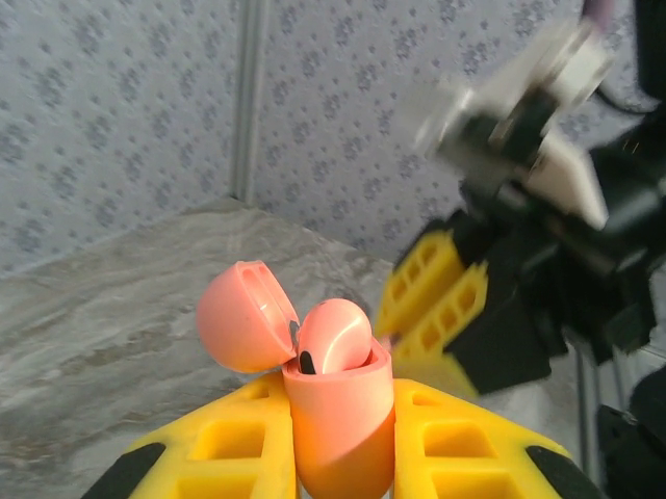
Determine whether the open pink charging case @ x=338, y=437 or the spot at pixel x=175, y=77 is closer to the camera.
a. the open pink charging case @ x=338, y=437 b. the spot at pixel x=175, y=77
a
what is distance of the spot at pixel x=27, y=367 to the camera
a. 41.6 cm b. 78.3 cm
a
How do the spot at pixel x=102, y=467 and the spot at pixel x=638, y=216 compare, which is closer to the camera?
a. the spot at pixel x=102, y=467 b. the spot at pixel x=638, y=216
b
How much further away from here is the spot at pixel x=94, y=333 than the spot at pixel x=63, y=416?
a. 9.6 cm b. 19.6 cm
a
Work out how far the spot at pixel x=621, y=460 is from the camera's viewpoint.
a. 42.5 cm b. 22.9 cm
a
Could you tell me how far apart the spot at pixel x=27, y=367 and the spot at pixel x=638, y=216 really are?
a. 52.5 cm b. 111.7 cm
a
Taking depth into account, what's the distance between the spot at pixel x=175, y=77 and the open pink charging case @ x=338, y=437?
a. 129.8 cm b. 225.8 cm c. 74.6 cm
c
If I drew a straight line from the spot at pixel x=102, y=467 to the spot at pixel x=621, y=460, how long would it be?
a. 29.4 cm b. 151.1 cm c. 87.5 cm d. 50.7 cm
d
